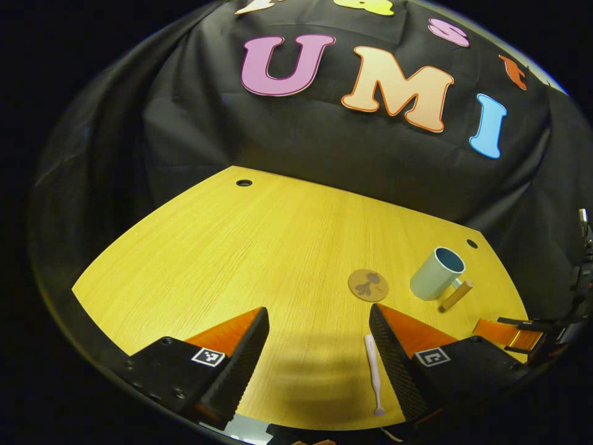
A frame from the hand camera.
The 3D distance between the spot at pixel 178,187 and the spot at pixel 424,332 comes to thirty-five inches.
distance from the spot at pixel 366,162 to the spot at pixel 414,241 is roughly twelve inches
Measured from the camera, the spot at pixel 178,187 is twenty-eight inches away.
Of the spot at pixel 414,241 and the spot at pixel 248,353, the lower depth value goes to the spot at pixel 248,353.
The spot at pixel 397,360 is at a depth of three inches.
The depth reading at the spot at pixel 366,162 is twenty-two inches.
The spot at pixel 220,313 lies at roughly ten inches from the camera.
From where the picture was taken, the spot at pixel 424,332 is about three inches away.
